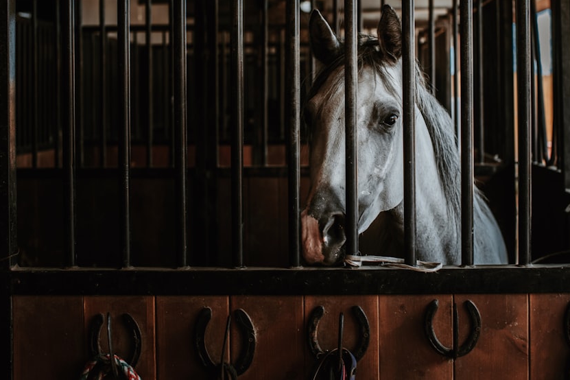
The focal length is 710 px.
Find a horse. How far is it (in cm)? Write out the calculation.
Location: (383, 155)
Edge pixels: (317, 11), (433, 260)
Span in pixels = √((433 - 317)² + (260 - 11)²) = 275 px
True span ≈ 74.1 cm
Depth = focal length × true span / span in pixels = 710 × 74.1 / 275 = 191.3 cm
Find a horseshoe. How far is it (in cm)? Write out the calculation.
Location: (455, 347)
Edge pixels: (424, 323), (479, 337)
Span in pixels = √((479 - 424)² + (337 - 323)²) = 57 px
True span ≈ 12.3 cm
Depth = focal length × true span / span in pixels = 710 × 12.3 / 57 = 153.2 cm
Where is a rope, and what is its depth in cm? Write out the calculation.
Location: (392, 263)
Edge pixels: (343, 258), (441, 267)
Span in pixels = √((441 - 343)² + (267 - 258)²) = 98 px
True span ≈ 21.8 cm
Depth = focal length × true span / span in pixels = 710 × 21.8 / 98 = 157.9 cm
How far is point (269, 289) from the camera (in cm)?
156.6
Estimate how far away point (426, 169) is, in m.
2.10
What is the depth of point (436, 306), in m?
1.56
